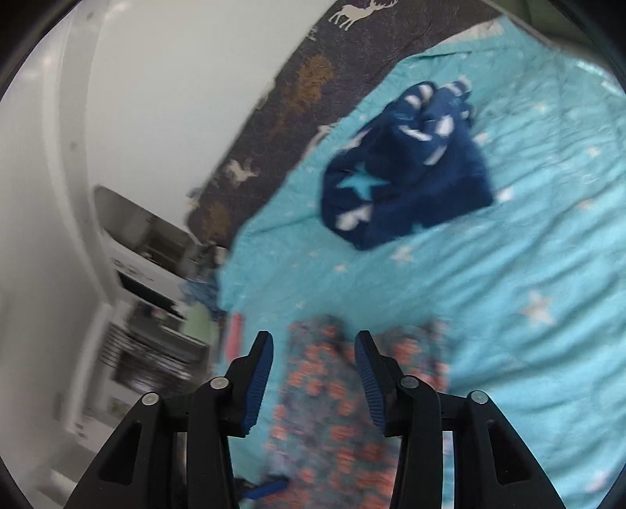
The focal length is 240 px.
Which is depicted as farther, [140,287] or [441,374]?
[140,287]

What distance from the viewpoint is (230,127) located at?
106.8 cm

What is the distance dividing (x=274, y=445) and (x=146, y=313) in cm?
447.2

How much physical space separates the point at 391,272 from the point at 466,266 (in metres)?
0.088

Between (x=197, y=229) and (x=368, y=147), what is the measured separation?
1512 millimetres

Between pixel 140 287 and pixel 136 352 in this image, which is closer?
pixel 140 287

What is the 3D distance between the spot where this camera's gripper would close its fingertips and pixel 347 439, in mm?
108

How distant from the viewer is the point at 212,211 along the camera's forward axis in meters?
1.329

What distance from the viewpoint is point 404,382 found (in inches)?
2.92

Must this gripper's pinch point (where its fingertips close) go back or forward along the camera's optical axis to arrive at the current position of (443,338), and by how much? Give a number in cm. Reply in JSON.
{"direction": "forward", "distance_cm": 3.0}

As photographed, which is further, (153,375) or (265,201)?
(153,375)

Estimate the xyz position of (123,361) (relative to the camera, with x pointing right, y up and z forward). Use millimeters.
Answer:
(-3729, -1678, 3379)

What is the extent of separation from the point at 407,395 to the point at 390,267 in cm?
19.7

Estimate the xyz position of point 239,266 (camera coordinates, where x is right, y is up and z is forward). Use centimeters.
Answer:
(-36.8, 4.5, 114.2)

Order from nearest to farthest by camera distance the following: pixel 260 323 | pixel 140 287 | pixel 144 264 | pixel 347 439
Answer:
pixel 347 439 → pixel 260 323 → pixel 144 264 → pixel 140 287

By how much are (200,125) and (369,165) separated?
1.341m

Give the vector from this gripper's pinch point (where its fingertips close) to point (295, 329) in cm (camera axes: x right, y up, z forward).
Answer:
(-2.5, -3.1, 16.9)

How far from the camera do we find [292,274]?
0.485 m

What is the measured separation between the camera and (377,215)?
0.821ft

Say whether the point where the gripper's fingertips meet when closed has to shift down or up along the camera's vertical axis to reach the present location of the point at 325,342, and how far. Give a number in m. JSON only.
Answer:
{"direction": "down", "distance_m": 0.033}

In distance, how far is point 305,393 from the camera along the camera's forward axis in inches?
9.50

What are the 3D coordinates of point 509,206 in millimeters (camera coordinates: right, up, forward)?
(174, 62, 158)

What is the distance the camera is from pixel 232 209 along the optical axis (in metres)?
1.231

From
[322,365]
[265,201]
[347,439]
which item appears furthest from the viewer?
[265,201]

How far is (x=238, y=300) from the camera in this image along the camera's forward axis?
106.4 cm

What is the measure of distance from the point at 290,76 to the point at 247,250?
0.819 m

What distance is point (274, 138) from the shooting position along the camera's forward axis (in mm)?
896
